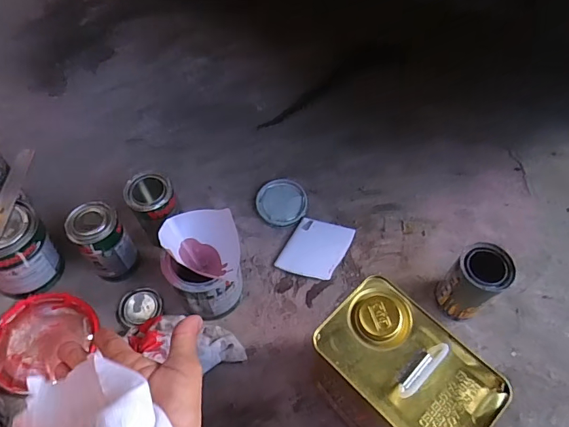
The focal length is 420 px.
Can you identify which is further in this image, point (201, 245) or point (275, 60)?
point (275, 60)

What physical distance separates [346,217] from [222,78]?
1.363ft

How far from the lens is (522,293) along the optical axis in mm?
679

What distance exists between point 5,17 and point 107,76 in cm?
32.3

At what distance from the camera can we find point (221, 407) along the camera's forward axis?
598 mm

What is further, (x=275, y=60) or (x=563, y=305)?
(x=275, y=60)

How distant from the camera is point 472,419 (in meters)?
0.377

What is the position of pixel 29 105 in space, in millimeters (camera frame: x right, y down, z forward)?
(-516, -218, 861)

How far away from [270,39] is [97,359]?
2.538 ft

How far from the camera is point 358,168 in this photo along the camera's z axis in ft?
2.589

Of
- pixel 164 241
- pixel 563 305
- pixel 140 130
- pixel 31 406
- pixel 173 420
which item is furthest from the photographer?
pixel 140 130

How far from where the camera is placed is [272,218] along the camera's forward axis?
74.9 cm

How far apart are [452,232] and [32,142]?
795mm

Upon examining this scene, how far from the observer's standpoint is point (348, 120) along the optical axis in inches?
33.31

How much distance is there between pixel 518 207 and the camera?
752mm

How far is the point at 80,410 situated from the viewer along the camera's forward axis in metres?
0.316

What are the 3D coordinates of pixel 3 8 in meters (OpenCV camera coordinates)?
(-0.664, -0.485, 1.004)

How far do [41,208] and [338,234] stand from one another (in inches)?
20.62

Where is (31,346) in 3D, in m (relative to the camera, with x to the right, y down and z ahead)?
(-0.373, 0.197, 0.628)

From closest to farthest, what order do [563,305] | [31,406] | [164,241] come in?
[31,406]
[164,241]
[563,305]

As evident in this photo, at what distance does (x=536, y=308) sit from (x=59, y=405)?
667 millimetres

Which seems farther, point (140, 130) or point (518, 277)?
point (140, 130)

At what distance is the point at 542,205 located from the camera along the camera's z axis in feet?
2.437
